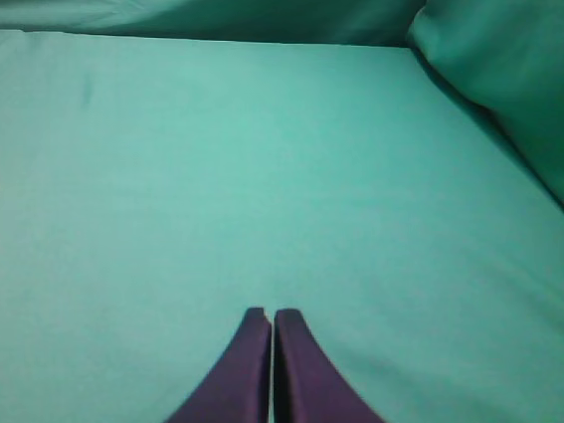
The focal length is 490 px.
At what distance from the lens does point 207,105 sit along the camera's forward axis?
48.5 cm

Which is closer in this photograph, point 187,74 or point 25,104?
point 25,104

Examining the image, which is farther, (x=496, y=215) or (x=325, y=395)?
(x=496, y=215)

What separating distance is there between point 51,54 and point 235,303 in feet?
1.47

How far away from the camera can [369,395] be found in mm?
247

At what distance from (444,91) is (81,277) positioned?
0.42 meters

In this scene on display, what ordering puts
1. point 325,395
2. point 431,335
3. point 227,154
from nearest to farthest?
point 325,395, point 431,335, point 227,154

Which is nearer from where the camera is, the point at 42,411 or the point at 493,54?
the point at 42,411

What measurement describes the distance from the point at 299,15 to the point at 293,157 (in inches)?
13.05

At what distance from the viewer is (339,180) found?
15.34 inches

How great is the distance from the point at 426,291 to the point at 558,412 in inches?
3.51

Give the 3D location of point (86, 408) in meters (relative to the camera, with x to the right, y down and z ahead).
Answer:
(-0.093, 0.093, 0.234)

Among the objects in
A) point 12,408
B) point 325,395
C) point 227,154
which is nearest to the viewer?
point 325,395

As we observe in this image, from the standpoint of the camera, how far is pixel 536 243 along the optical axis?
0.34m

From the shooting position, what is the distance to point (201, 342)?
266 mm

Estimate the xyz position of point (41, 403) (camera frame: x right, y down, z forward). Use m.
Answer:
(-0.115, 0.091, 0.235)

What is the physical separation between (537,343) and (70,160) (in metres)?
0.35

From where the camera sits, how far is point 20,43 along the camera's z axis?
602 mm

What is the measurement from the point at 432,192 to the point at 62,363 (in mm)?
279

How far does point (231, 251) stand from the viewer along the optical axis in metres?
0.32

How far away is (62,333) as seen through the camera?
10.48 inches

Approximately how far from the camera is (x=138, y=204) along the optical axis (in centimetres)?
35.6

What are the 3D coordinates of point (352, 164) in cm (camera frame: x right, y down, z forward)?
(5.9, -3.9, 40.8)
